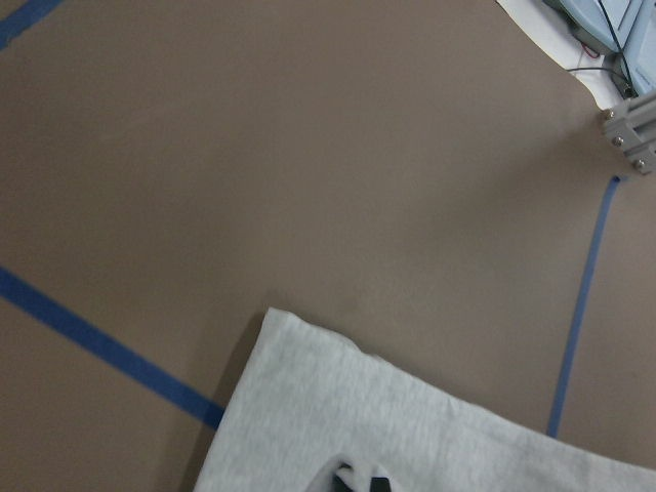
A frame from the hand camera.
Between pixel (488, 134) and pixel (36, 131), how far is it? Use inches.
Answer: 12.0 inches
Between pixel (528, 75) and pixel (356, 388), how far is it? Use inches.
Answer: 12.5 inches
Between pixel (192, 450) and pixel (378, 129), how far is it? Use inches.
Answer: 8.8 inches
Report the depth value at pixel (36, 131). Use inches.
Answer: 9.0 inches
